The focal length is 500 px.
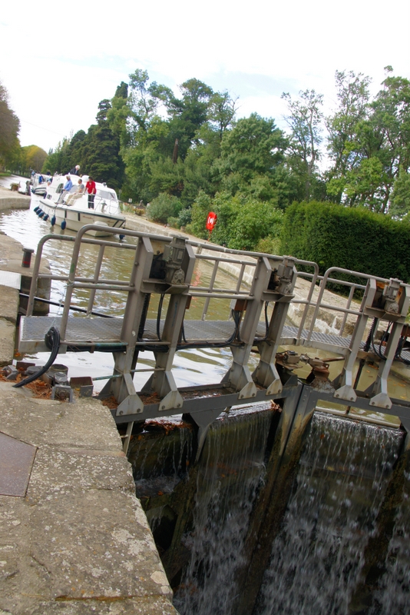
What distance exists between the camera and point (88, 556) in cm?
219

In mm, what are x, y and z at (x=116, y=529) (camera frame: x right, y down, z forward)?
(-433, 1081, 2426)

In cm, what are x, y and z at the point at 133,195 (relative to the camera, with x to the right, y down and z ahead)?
(-813, -1266, 5631)

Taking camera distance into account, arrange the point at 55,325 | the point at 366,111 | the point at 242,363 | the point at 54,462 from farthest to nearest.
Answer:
the point at 366,111
the point at 242,363
the point at 55,325
the point at 54,462

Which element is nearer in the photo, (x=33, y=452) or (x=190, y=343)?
(x=33, y=452)

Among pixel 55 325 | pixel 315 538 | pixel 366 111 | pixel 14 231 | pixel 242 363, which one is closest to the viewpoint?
pixel 55 325

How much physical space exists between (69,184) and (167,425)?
23312 millimetres

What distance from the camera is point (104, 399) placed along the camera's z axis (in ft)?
15.1

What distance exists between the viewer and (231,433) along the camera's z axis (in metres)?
6.06

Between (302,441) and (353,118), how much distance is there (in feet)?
117

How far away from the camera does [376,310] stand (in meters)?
5.99

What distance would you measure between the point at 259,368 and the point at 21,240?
1218 centimetres

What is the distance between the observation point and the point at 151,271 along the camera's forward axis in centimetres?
438

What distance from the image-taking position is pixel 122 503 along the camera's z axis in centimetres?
264

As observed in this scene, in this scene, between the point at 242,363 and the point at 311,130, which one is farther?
the point at 311,130

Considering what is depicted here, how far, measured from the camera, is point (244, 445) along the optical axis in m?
6.32

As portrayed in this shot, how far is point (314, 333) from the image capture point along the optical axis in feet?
22.7

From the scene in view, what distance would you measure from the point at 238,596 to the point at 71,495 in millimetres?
4821

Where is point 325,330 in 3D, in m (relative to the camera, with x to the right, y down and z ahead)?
(2.83, 0.55, 11.71)

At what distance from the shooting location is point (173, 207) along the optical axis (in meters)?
39.5

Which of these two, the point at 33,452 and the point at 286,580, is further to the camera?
the point at 286,580

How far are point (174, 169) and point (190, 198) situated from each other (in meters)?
6.48

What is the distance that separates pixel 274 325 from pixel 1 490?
398cm
